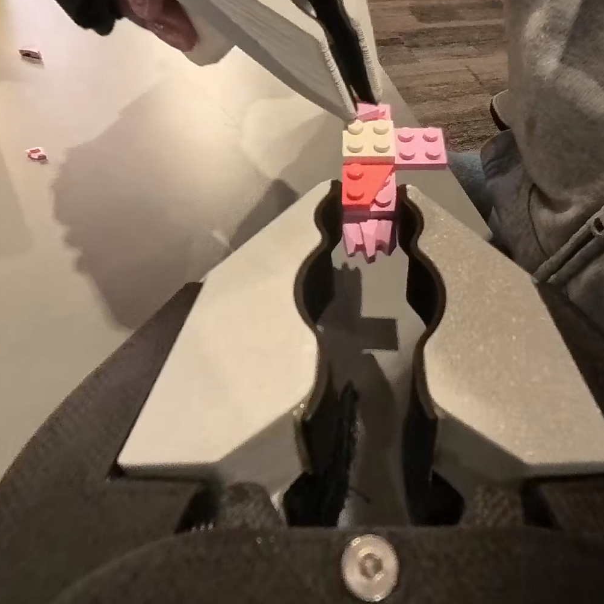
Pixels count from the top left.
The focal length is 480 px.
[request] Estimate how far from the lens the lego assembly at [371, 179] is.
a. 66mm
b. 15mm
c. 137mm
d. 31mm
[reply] c.
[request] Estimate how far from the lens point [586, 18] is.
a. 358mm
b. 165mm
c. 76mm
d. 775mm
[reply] b.
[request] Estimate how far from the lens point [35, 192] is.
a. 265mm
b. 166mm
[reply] a.
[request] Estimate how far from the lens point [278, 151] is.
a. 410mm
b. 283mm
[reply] b.
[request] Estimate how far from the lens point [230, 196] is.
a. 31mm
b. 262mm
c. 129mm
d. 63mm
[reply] b.
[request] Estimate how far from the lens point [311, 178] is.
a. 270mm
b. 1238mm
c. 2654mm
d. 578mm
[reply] a.
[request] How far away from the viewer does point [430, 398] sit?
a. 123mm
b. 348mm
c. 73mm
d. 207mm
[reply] c.
